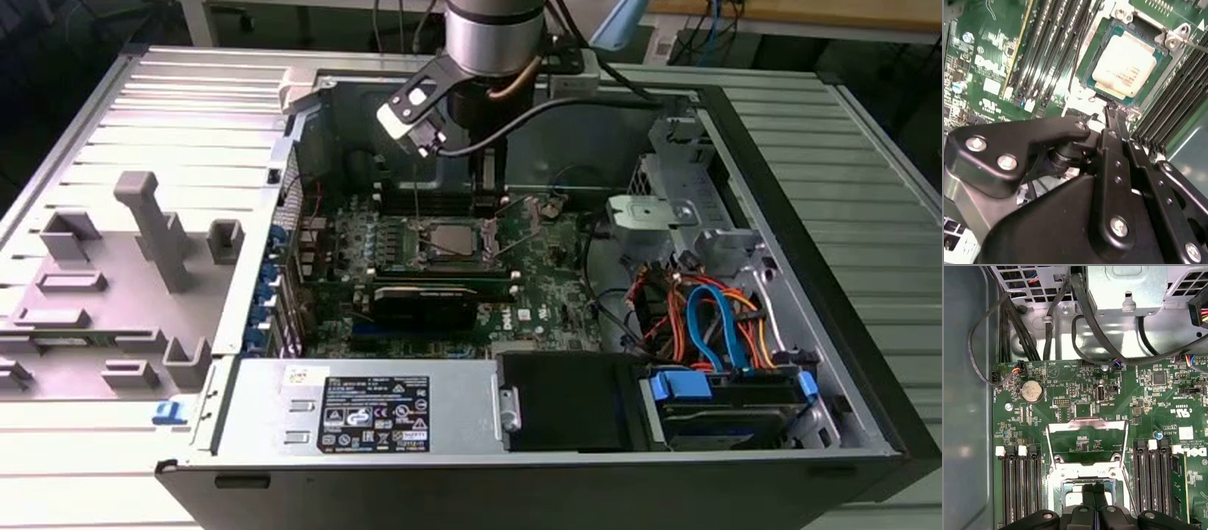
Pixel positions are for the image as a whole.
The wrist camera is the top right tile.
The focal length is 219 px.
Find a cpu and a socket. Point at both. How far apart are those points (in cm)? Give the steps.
Cpu: pixel (1125, 67), depth ≈ 17.6 cm
Socket: pixel (1082, 98), depth ≈ 19.3 cm
Offset in the image plane ≈ 4.1 cm
Depth offset = 19.3 − 17.6 = 1.7 cm
Total distance = √(offset in the image plane² + depth offset²) = √(4.1² + 1.7²) = 4.4 cm
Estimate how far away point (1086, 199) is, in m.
0.078
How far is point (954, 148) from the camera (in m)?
0.066
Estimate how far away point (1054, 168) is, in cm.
11.2
